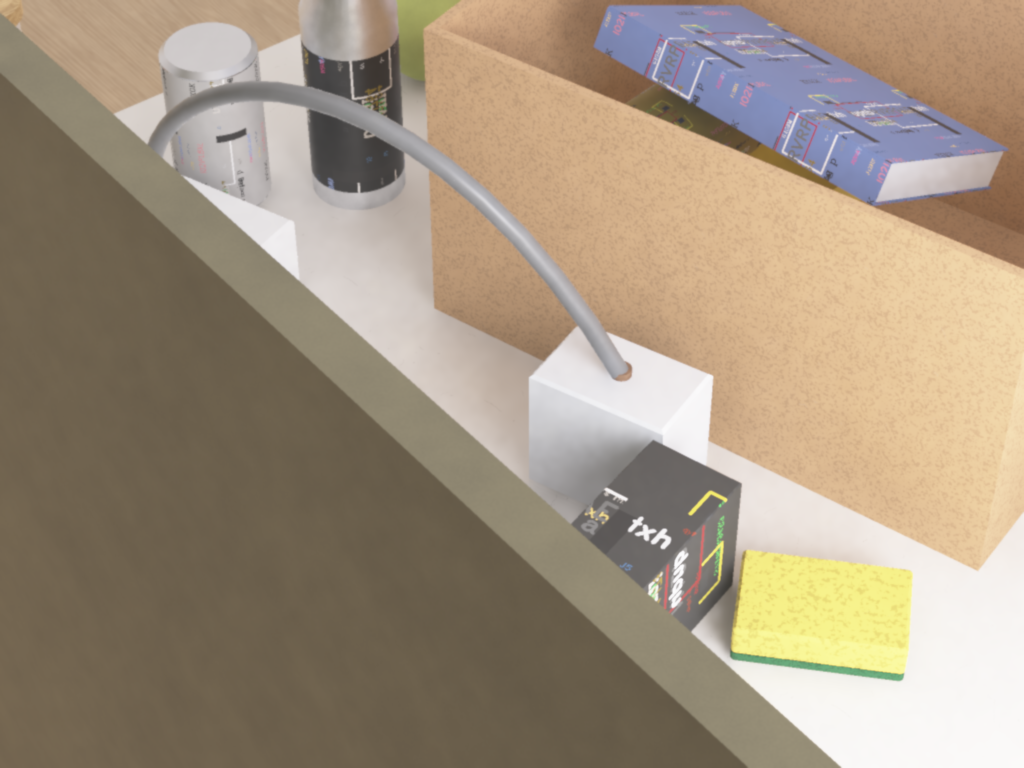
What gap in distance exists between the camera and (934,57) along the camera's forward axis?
1467mm

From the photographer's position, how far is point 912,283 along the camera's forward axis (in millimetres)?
1188

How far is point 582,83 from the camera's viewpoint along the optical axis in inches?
58.57

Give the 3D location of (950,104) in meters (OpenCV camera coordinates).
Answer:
(0.295, -0.188, 1.481)

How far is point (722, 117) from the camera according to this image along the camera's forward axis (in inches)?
51.74

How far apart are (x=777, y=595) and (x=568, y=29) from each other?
0.42m

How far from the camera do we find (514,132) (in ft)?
4.30

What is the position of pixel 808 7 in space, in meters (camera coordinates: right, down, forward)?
(0.203, -0.258, 1.507)

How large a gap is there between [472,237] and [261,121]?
0.657 feet

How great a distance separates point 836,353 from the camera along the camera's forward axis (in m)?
1.25

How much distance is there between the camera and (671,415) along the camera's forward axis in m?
1.26

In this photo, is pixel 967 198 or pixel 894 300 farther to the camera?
pixel 967 198

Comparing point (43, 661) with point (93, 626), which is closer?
point (93, 626)

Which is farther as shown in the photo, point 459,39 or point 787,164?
point 787,164

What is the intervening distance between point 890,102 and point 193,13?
1988 millimetres

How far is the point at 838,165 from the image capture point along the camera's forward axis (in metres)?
1.27

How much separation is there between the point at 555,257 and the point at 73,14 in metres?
2.01
